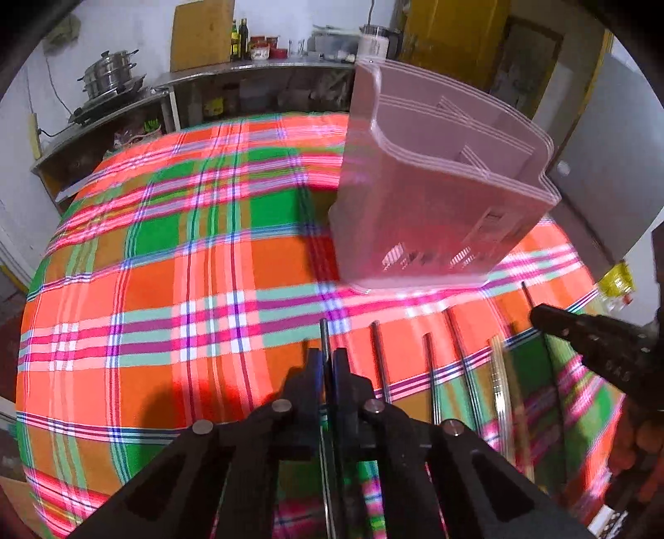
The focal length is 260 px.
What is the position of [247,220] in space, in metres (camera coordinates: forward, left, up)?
(0.199, 0.068, 0.058)

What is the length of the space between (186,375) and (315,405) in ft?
0.327

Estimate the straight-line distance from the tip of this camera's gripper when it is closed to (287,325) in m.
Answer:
0.043

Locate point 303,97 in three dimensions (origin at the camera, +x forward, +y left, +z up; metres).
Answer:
(1.141, 0.147, 1.098)

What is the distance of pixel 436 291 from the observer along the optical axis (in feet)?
0.636

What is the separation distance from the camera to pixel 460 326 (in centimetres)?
17.8

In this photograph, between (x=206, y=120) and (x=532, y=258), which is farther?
(x=206, y=120)

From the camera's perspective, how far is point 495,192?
10.9 cm

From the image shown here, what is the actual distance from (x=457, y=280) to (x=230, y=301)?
0.178 m

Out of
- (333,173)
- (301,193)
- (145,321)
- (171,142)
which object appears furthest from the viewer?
(171,142)

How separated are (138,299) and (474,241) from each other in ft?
0.810

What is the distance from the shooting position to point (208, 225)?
0.192 m

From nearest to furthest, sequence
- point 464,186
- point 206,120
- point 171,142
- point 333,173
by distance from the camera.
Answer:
point 464,186 < point 333,173 < point 171,142 < point 206,120

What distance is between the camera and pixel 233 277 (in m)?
0.173

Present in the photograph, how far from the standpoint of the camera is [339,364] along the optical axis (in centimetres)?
10.5

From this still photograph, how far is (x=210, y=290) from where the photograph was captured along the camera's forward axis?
0.542 ft

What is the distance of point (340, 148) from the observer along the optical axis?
0.281 m

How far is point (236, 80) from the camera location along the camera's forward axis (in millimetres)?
928

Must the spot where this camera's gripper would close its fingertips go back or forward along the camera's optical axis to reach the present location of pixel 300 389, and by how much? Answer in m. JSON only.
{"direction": "back", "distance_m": 0.042}

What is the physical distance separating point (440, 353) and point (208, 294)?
168mm

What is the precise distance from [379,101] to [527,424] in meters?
0.244

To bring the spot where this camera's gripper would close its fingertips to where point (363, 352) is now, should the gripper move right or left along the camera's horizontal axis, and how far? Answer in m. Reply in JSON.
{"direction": "right", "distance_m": 0.022}

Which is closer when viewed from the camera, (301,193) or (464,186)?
(464,186)

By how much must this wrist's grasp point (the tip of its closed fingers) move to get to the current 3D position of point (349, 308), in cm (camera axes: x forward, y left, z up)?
(4.4, -1.4, 2.2)

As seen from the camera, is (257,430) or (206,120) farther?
(206,120)

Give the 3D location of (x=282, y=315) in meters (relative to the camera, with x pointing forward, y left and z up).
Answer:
(0.164, 0.030, -0.017)

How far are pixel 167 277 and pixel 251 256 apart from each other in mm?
69
